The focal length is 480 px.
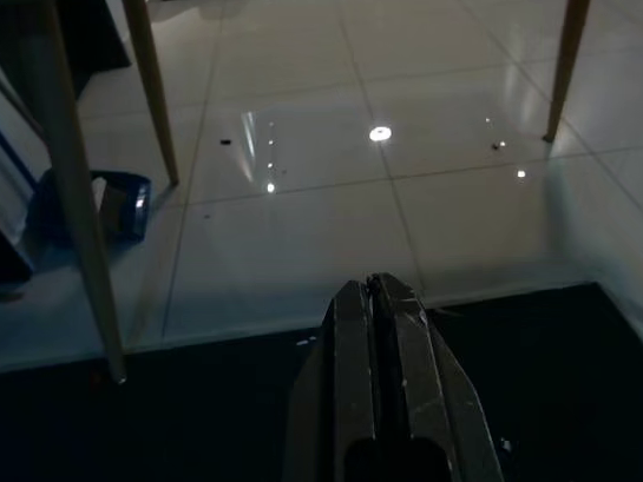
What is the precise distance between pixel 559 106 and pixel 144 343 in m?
1.14

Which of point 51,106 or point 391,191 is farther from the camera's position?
point 391,191

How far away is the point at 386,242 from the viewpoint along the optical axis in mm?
1122

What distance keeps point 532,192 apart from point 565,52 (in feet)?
1.09

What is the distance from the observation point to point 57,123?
639 mm

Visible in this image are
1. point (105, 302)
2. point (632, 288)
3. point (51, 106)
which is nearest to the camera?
point (51, 106)

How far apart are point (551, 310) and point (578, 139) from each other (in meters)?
0.62

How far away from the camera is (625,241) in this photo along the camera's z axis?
104.5 centimetres

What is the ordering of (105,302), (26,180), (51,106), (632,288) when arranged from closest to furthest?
1. (51,106)
2. (105,302)
3. (632,288)
4. (26,180)

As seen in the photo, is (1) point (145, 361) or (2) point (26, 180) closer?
(1) point (145, 361)

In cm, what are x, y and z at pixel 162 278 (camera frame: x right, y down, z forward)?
(-35.9, 8.5, 111.6)

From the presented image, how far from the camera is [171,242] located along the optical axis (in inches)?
47.06

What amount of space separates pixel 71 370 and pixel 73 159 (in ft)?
1.61

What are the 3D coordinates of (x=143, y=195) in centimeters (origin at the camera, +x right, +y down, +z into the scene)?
(-47.1, -12.3, 130.2)

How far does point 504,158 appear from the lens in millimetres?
1293

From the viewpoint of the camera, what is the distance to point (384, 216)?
1185 millimetres

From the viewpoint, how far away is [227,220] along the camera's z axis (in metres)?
1.23

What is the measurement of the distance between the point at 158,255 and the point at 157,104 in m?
0.35

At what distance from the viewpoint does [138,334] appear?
1013mm

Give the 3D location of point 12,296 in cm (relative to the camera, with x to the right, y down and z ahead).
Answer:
(-70.1, 12.6, 112.3)

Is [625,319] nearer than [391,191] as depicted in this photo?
Yes

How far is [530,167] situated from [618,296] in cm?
43.2

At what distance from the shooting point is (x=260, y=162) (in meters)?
1.39
